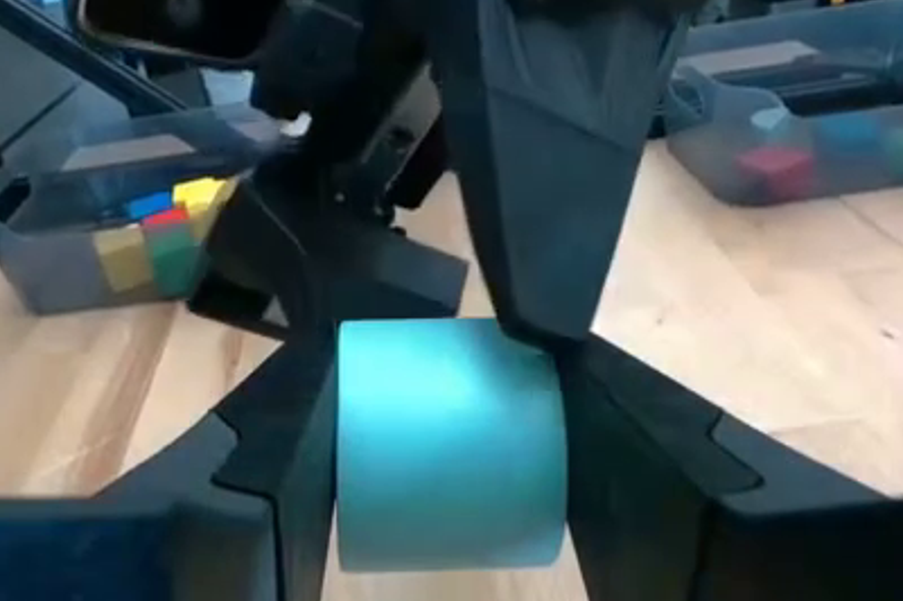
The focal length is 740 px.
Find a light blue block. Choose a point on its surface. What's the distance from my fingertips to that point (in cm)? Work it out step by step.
Where the fingertips would meet: pixel (443, 349), depth ≈ 10.9 cm
Light blue block: pixel (450, 441), depth ≈ 9.3 cm
Ahead = object depth - fingertip depth = 9.3 - 10.9 = -1.6 cm
Right of the fingertips ≈ -0.1 cm
Down from the fingertips ≈ 0.9 cm
Distance = sqrt(ahead^2 + right^2 + down^2) = sqrt((-1.6)^2 + (-0.1)^2 + 0.9^2) = 1.8 cm
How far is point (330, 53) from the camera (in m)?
0.162
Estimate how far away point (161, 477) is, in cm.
6.2
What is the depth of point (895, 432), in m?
0.295
